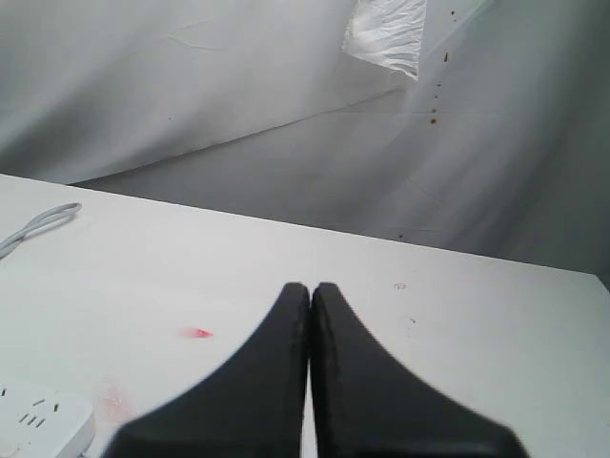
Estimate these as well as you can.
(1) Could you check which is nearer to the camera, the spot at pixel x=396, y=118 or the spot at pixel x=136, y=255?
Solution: The spot at pixel x=136, y=255
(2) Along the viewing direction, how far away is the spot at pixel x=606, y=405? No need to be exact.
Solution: About 427mm
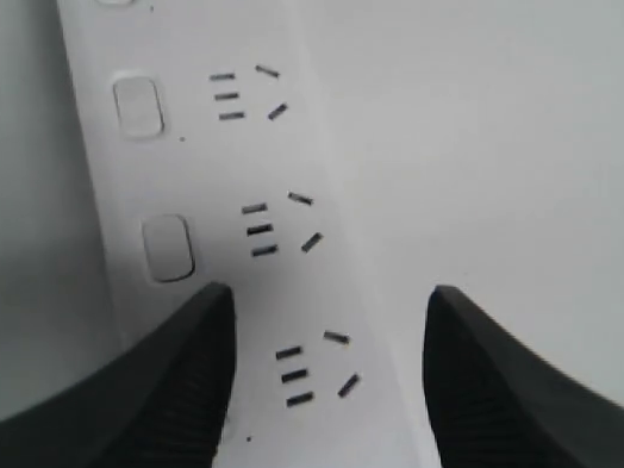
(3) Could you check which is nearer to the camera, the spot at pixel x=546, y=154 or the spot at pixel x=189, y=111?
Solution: The spot at pixel x=189, y=111
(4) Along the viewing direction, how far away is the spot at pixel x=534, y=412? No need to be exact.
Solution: About 73mm
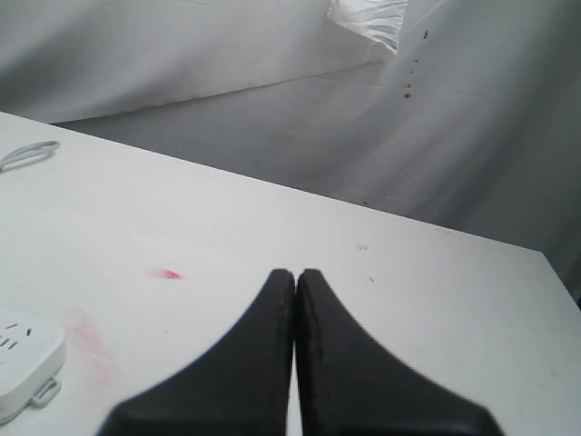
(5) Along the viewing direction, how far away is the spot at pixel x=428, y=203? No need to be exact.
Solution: About 1026mm
